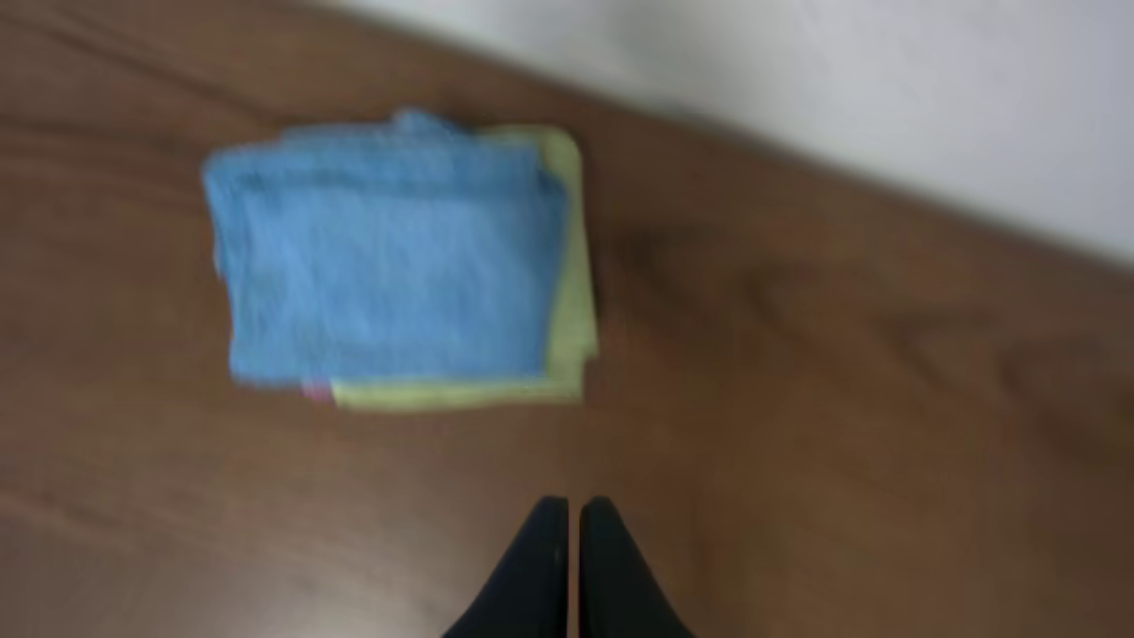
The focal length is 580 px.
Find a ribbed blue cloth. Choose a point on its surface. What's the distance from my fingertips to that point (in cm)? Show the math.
Where the fingertips would meet: pixel (565, 523), depth ≈ 9.5 cm
Ribbed blue cloth: pixel (387, 222), depth ≈ 28.4 cm
Ahead = object depth - fingertip depth = 28.4 - 9.5 = 18.9 cm
Right of the fingertips ≈ -9.0 cm
Down from the fingertips ≈ -8.2 cm
Distance = sqrt(ahead^2 + right^2 + down^2) = sqrt(18.9^2 + (-9.0)^2 + (-8.2)^2) = 22.5 cm
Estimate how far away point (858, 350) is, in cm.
40.1
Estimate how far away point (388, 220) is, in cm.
28.4
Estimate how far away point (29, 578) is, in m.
0.311
